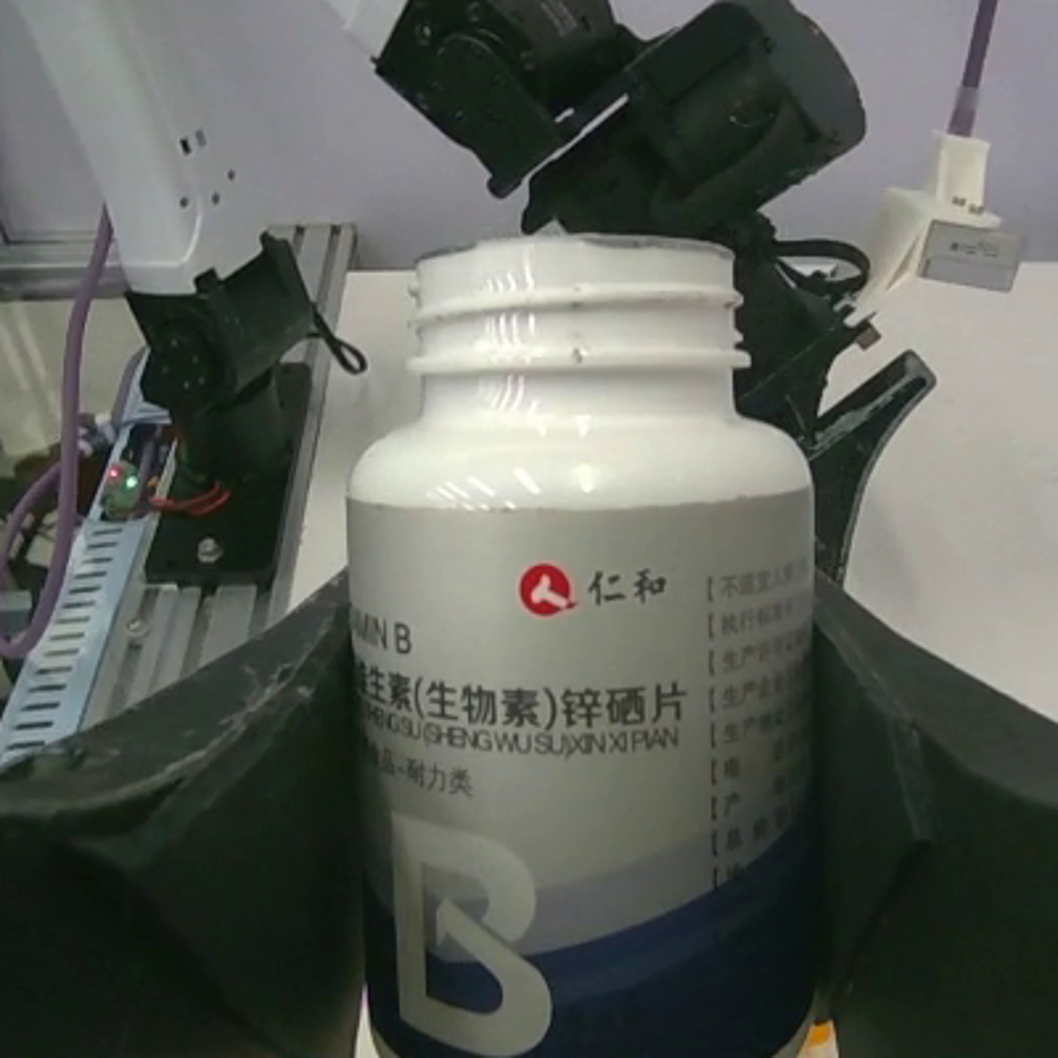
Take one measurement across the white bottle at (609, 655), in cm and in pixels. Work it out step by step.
Actual size: about 4.5 cm
Opposite edges: (359, 659), (809, 653)
Size in the image = sqrt((809 - 359)^2 + (659 - 653)^2) = 450 px
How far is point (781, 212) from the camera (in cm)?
92.4
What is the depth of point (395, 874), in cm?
9.9
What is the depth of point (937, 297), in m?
0.83
